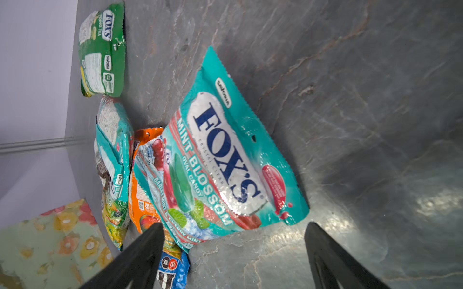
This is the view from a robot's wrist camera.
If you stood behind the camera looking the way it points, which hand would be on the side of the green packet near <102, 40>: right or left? left
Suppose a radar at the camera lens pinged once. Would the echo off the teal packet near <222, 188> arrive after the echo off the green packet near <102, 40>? no
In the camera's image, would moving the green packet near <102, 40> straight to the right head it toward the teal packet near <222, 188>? yes
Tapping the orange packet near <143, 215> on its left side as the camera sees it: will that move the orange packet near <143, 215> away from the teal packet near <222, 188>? no
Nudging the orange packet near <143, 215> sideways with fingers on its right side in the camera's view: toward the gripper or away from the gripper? away from the gripper
